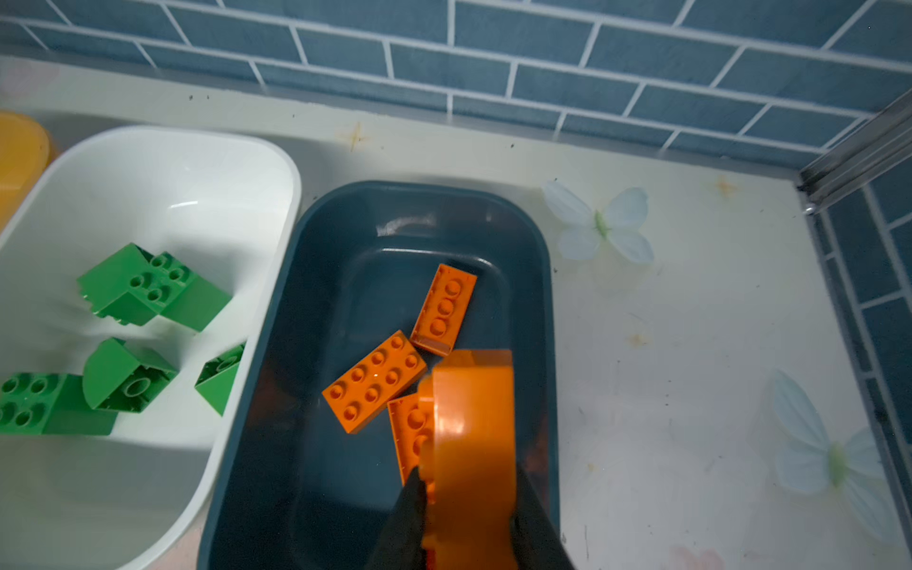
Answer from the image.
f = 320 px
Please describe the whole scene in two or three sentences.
Two plastic tubs sit side by side on a pale surface decorated with butterflies, in front of a wall with a brick-like tile pattern. One tub holds toy building bricks of one colour and the other holds bricks of another colour. A dark gripper at the bottom edge is holding a brick above one of the tubs.

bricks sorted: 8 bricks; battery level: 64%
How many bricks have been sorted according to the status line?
The status line says 8 bricks have been sorted.

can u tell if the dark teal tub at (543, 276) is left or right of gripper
right

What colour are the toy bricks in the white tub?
The toy bricks in the white tub are green.

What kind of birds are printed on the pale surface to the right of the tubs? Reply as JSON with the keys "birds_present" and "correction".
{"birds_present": false, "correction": "The prints on the surface are butterflies, not birds."}

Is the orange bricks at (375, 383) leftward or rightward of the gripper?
left

